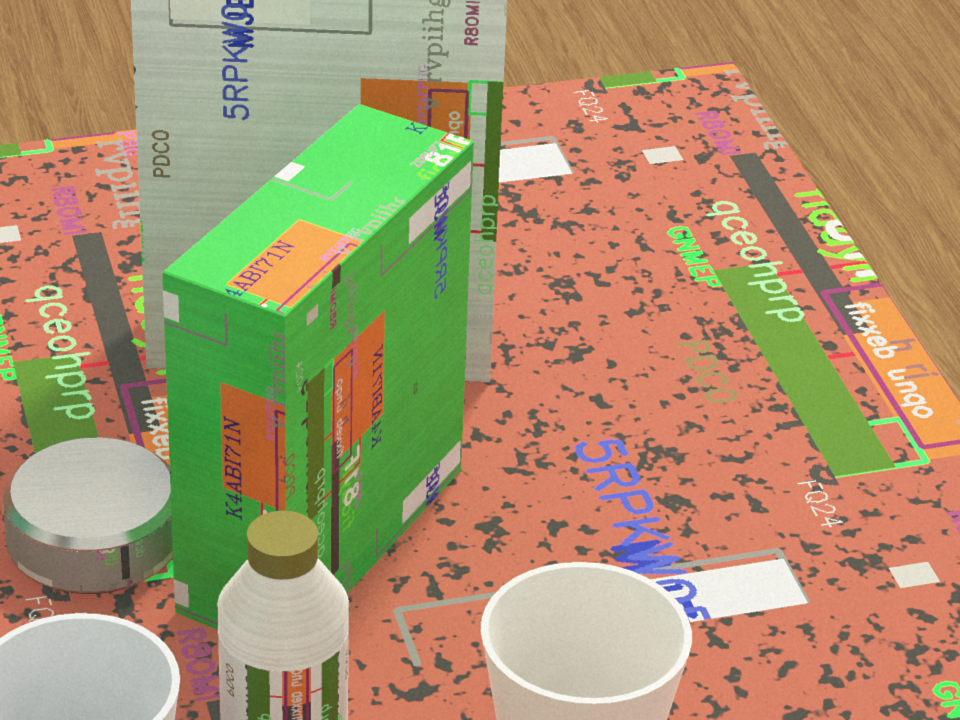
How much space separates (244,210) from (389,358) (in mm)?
104

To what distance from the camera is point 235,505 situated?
131.6 cm

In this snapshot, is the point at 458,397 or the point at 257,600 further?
the point at 458,397

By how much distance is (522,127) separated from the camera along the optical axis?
1.74m

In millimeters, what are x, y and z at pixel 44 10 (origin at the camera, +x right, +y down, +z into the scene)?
(-539, -432, 3585)

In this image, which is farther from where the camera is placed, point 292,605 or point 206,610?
point 206,610

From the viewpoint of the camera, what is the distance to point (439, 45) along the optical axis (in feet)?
4.64

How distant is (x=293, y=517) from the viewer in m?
1.23

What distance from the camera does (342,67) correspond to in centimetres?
142.2

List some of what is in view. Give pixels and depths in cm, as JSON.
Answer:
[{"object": "bottle", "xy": [283, 628], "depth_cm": 122.5}, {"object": "box", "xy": [320, 353], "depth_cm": 128.1}]

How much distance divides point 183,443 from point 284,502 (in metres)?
0.06

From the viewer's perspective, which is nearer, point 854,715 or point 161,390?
point 854,715

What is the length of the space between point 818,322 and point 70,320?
407 millimetres

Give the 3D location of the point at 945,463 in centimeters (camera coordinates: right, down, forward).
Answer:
(24.0, 5.3, 149.2)

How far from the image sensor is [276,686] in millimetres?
1239

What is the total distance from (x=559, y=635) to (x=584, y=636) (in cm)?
1.1

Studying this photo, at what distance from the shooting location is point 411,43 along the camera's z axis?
1.41 m

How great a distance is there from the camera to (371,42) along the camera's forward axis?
1.41 m
